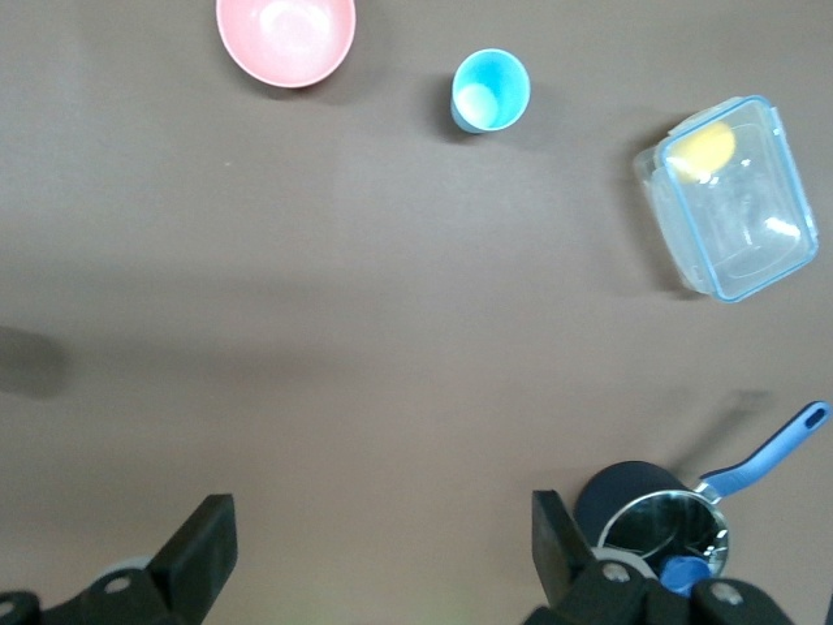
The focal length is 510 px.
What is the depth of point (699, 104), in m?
0.588
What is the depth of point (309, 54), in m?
0.537
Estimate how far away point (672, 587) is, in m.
0.600
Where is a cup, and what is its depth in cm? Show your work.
Pixel: (490, 87)
Edges: (491, 48), (491, 130)
Size in pixels = 130 - 48 = 82 px
True size ≈ 8.3 cm
Distance = focal length · true size / size in pixels = 510 · 8.3 / 82 = 51.6 cm
